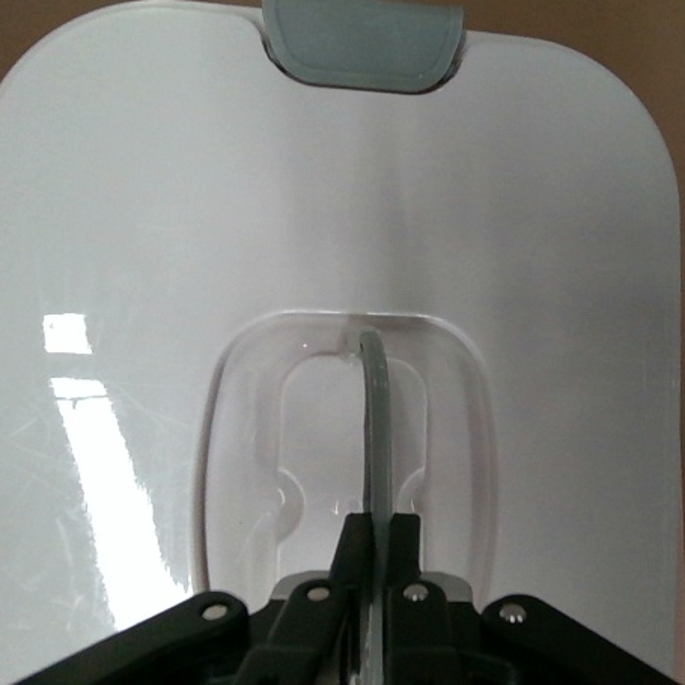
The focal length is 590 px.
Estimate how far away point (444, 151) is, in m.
0.202
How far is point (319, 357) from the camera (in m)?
0.195
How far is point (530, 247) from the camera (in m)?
0.205
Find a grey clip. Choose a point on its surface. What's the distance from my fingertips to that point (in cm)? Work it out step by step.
Where the fingertips would meet: at (380, 550), depth ~ 16.4 cm
Grey clip: at (337, 41), depth ~ 19.9 cm
Forward = object depth - fingertip depth = 19.9 - 16.4 = 3.5 cm
Right of the fingertips ~ -1.7 cm
Down from the fingertips ~ -16.1 cm
Distance = sqrt(forward**2 + right**2 + down**2) = sqrt(3.5**2 + (-1.7)**2 + (-16.1)**2) = 16.6 cm
